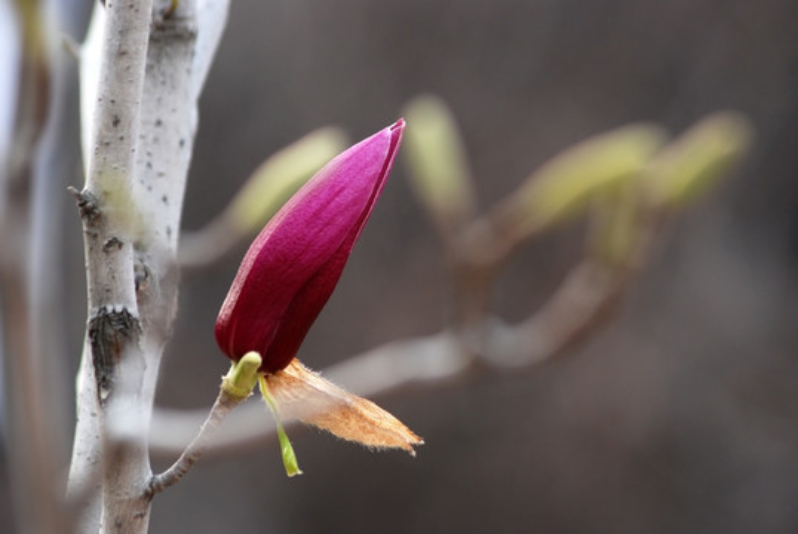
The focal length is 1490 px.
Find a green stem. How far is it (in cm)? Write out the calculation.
Pixel: (281, 432)
Edges: (261, 376), (294, 475)
Size in the image = √((294 − 261)² + (475 − 376)²) = 104 px
Real size ≈ 2.3 cm
Distance from the camera = focal length × real size ÷ size in the image = 1490 × 2.3 ÷ 104 = 33.0 cm
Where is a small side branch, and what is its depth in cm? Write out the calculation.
Pixel: (195, 444)
Edges: (152, 496), (233, 396)
Size in the image = √((233 − 152)² + (496 − 396)²) = 129 px
Real size ≈ 2.7 cm
Distance from the camera = focal length × real size ÷ size in the image = 1490 × 2.7 ÷ 129 = 31.2 cm
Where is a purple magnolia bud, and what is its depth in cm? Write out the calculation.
Pixel: (304, 254)
Edges: (233, 358), (399, 120)
Size in the image = √((399 − 233)² + (358 − 120)²) = 290 px
Real size ≈ 6.4 cm
Distance from the camera = focal length × real size ÷ size in the image = 1490 × 6.4 ÷ 290 = 32.9 cm
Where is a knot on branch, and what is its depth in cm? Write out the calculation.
Pixel: (110, 344)
Edges: (100, 402), (117, 307)
Size in the image = √((117 − 100)² + (402 − 307)²) = 97 px
Real size ≈ 2.1 cm
Distance from the camera = focal length × real size ÷ size in the image = 1490 × 2.1 ÷ 97 = 32.3 cm
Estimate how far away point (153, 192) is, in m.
0.387
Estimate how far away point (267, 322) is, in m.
0.325
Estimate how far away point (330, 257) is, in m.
0.326
